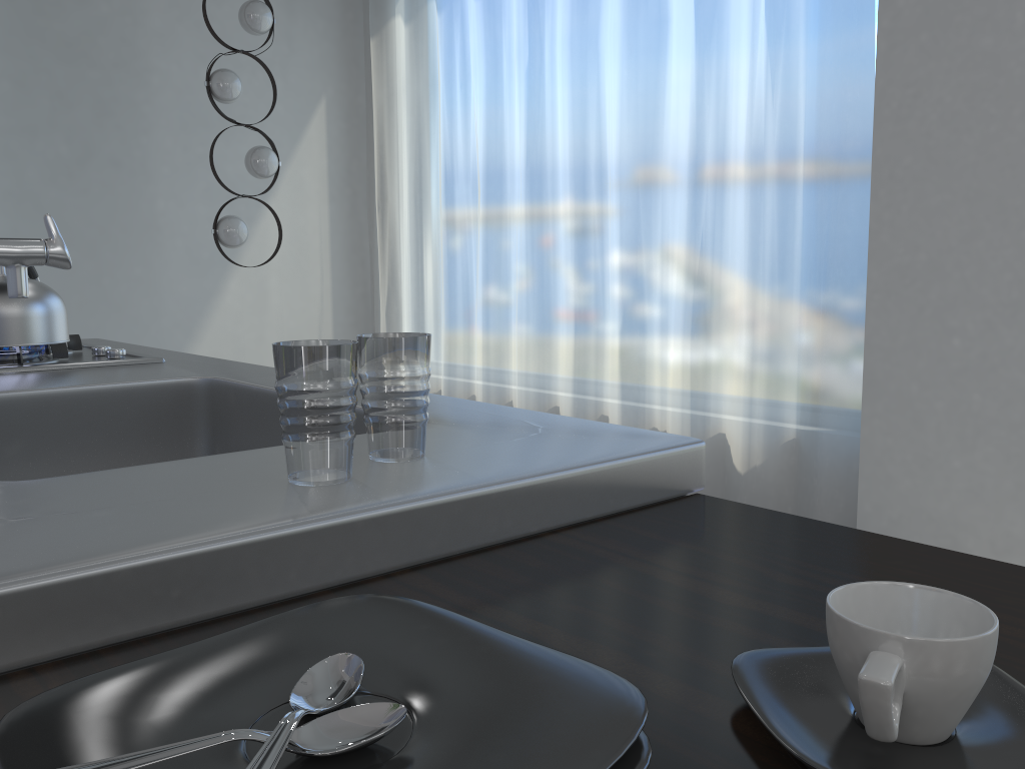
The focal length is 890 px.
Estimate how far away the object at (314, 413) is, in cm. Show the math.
Edge pixels: (314, 340), (318, 485)
Physical size ≈ 12.5 cm
Size in pixels = √((318 − 314)² + (485 − 340)²) = 145 px
Depth = focal length × physical size ÷ size in pixels = 890 × 12.5 ÷ 145 = 76.7 cm
